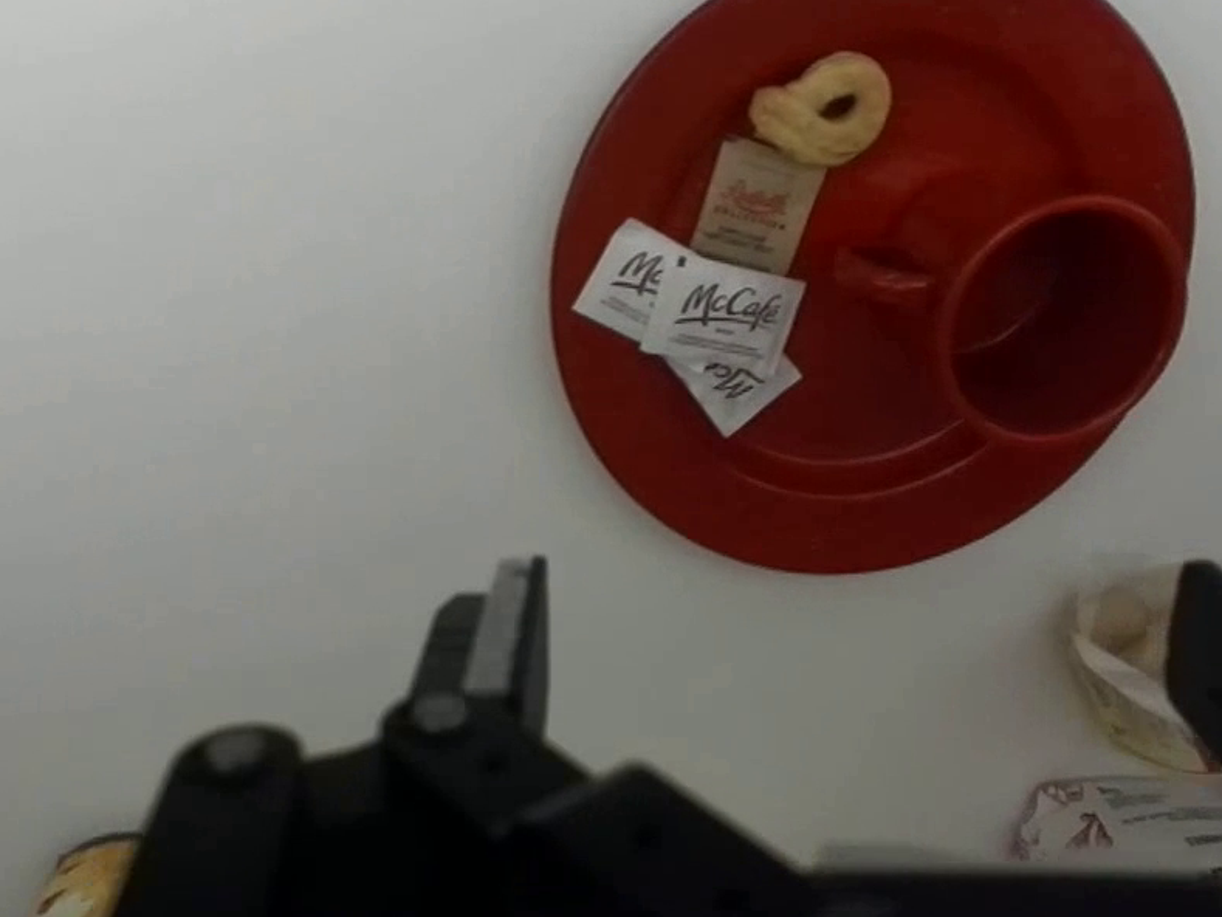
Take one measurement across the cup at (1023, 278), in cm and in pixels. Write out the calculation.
Physical span ≈ 11.4 cm
Opposite edges: (938, 189), (1137, 399)
Span in the image = √((1137 - 938)² + (399 - 189)²) = 289 px
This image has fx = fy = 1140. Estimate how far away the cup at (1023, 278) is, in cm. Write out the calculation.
Distance from the camera = focal length · physical span / span in the image = 1140 · 11.4 / 289 = 45.0 cm
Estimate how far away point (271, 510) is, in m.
0.49
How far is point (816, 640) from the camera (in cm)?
55.6
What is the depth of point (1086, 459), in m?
0.52
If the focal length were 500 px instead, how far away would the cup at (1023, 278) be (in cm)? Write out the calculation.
Distance from the camera = focal length · physical span / span in the image = 500 · 11.4 / 289 = 19.7 cm
